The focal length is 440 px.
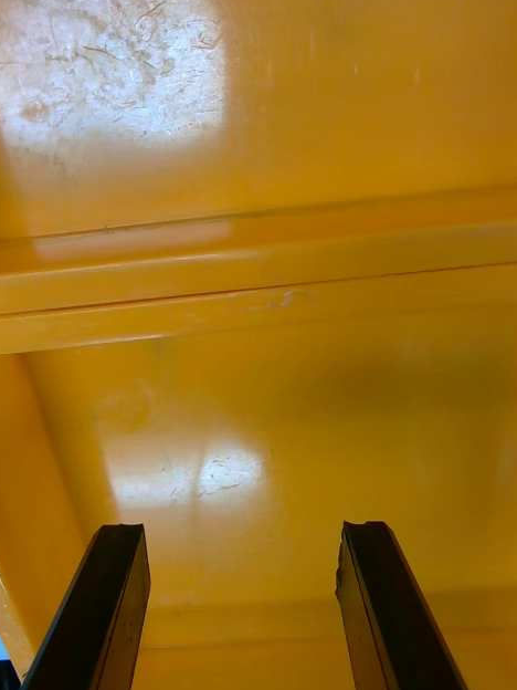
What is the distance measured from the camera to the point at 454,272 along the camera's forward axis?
15.5 cm

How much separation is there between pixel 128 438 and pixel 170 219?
132 mm

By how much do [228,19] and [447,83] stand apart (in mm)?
99

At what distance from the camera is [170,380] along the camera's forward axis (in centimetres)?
24.4

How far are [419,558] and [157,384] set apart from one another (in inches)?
8.30

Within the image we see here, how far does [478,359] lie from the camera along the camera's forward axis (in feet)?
0.782

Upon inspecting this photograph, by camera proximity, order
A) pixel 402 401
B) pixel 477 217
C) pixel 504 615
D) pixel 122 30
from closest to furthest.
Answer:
1. pixel 477 217
2. pixel 122 30
3. pixel 402 401
4. pixel 504 615

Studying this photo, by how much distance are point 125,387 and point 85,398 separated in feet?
0.083

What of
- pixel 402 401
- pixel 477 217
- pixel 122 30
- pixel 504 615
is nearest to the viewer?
pixel 477 217

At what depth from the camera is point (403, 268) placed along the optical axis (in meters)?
0.154

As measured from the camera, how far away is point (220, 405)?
250 mm

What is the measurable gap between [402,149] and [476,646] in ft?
1.112

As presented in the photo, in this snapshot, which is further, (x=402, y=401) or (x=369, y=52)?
(x=402, y=401)

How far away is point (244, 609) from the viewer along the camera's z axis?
316 millimetres

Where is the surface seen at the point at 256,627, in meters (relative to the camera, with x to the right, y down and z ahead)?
(-0.001, 0.208, 0.323)

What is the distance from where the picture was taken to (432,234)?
0.149 metres

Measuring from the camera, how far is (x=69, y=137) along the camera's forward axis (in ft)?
0.641

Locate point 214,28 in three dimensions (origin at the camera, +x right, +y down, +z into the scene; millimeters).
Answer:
(-19, -135, 179)

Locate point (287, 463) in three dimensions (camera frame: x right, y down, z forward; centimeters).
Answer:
(1.8, 7.2, 26.6)

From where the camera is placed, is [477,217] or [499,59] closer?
[477,217]

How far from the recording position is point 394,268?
0.154 m

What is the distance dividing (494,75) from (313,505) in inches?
9.73
